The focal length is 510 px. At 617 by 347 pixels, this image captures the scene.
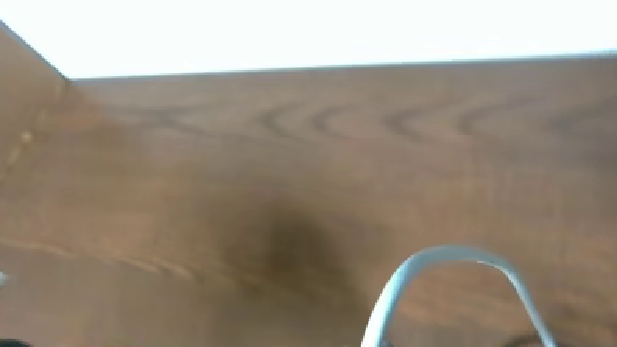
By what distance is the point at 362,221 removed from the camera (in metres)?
0.592

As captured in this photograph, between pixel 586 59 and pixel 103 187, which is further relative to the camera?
pixel 103 187

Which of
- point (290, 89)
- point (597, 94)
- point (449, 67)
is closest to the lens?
point (597, 94)

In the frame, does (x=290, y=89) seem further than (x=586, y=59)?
Yes

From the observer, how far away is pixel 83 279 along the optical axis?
72.9cm

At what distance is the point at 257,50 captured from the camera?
0.788 meters

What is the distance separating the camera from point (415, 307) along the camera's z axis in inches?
20.04

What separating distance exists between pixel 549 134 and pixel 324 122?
29.0cm

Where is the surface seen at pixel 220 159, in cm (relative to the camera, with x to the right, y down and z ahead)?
(-12.5, -1.9, 74.8)

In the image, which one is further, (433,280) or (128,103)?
(128,103)

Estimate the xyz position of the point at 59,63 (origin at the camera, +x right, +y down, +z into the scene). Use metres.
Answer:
(-0.469, -0.208, 1.017)

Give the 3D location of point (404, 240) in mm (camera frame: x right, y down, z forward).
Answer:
(108, 75, 556)

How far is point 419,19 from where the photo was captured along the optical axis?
0.631 meters

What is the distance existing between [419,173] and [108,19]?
56.7 centimetres

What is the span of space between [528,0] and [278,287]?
0.430 m

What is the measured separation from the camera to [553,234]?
49.1 cm

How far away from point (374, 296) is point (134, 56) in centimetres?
62.4

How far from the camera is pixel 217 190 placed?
2.347 ft

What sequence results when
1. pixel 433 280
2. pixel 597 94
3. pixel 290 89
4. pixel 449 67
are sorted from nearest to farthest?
pixel 433 280, pixel 597 94, pixel 449 67, pixel 290 89

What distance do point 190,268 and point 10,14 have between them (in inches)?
23.62

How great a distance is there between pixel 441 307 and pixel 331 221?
0.569ft

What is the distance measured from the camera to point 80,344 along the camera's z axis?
2.188 ft

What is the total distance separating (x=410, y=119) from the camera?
25.45 inches
